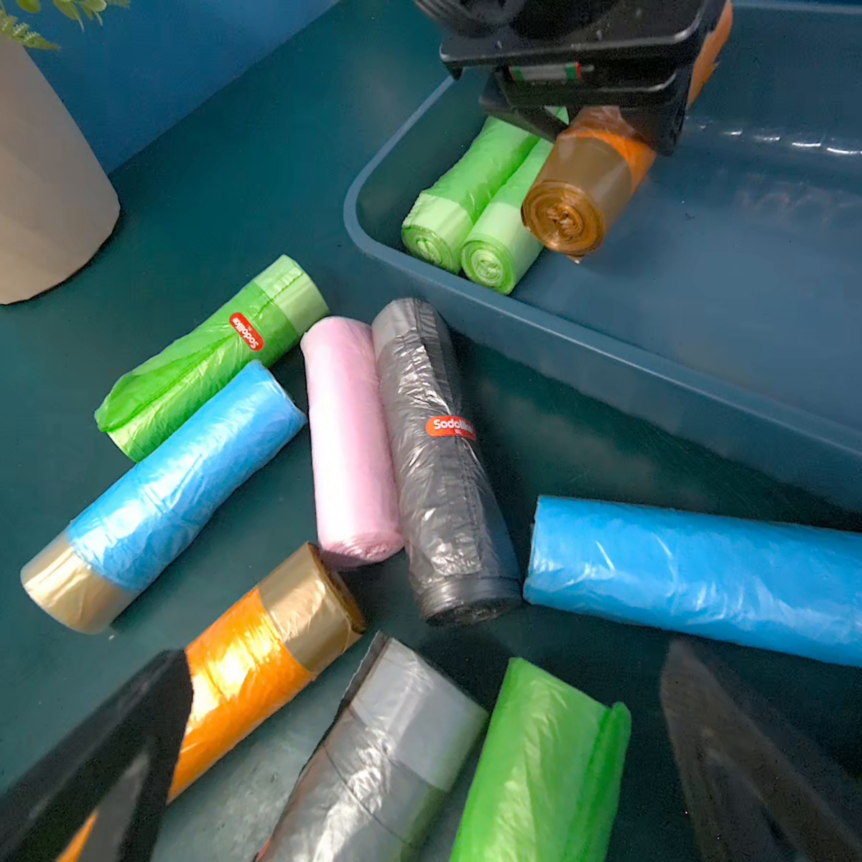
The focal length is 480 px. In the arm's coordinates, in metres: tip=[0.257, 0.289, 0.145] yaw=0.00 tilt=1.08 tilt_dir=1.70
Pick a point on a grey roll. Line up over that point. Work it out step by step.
Grey roll: pixel (466, 579)
Going straight down, the gripper lands at: (481, 730)
Gap right in the image ≈ -0.001 m
Gap up in the image ≈ 0.047 m
Image right, in the arm's axes = (cos(yaw), sin(yaw)) = (cos(0.00), sin(0.00)) = (1.000, 0.000)
Image up, in the arm's axes = (-sin(yaw), cos(yaw)) = (0.000, 1.000)
Move = gap right · image right + gap up · image up = -0.001 · (1.000, 0.000) + 0.047 · (0.000, 1.000) = (-0.001, 0.047) m
Target = tip + move = (0.257, 0.289) + (-0.001, 0.047) = (0.256, 0.336) m
Distance to move = √((-0.001)² + 0.047²) = 0.047 m
Lined up before moving (within 0.02 m)? 0.047 ≥ 0.02, so no
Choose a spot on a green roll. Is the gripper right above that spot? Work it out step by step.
Green roll: pixel (547, 779)
Going straight down, the gripper lands at: (481, 730)
Gap right in the image ≈ 0.021 m
Gap up in the image ≈ -0.014 m
Image right, in the arm's axes = (cos(yaw), sin(yaw)) = (cos(0.00), sin(0.00)) = (1.000, 0.000)
Image up, in the arm's axes = (-sin(yaw), cos(yaw)) = (0.000, 1.000)
Move = gap right · image right + gap up · image up = 0.021 · (1.000, 0.000) + (-0.014) · (0.000, 1.000) = (0.021, -0.014) m
Target = tip + move = (0.257, 0.289) + (0.021, -0.014) = (0.278, 0.275) m
Distance to move = √(0.021² + (-0.014)²) = 0.025 m
Lined up (within 0.02 m)? 0.025 ≥ 0.02, so no
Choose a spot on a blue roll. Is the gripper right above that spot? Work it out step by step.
Blue roll: pixel (112, 552)
Going straight down, the gripper lands at: (481, 730)
Gap right in the image ≈ -0.180 m
Gap up in the image ≈ 0.071 m
Image right, in the arm's axes = (cos(yaw), sin(yaw)) = (cos(0.00), sin(0.00)) = (1.000, 0.000)
Image up, in the arm's axes = (-sin(yaw), cos(yaw)) = (0.000, 1.000)
Move = gap right · image right + gap up · image up = -0.180 · (1.000, 0.000) + 0.071 · (0.000, 1.000) = (-0.180, 0.071) m
Target = tip + move = (0.257, 0.289) + (-0.180, 0.071) = (0.077, 0.360) m
Distance to move = √((-0.180)² + 0.071²) = 0.193 m
Lined up (within 0.02 m)? 0.193 ≥ 0.02, so no
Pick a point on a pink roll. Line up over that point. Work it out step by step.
Pink roll: pixel (351, 459)
Going straight down, the gripper lands at: (481, 730)
Gap right in the image ≈ -0.056 m
Gap up in the image ≈ 0.108 m
Image right, in the arm's axes = (cos(yaw), sin(yaw)) = (cos(0.00), sin(0.00)) = (1.000, 0.000)
Image up, in the arm's axes = (-sin(yaw), cos(yaw)) = (0.000, 1.000)
Move = gap right · image right + gap up · image up = -0.056 · (1.000, 0.000) + 0.108 · (0.000, 1.000) = (-0.056, 0.108) m
Target = tip + move = (0.257, 0.289) + (-0.056, 0.108) = (0.201, 0.397) m
Distance to move = √((-0.056)² + 0.108²) = 0.122 m
Lined up before moving (within 0.02 m)? 0.122 ≥ 0.02, so no
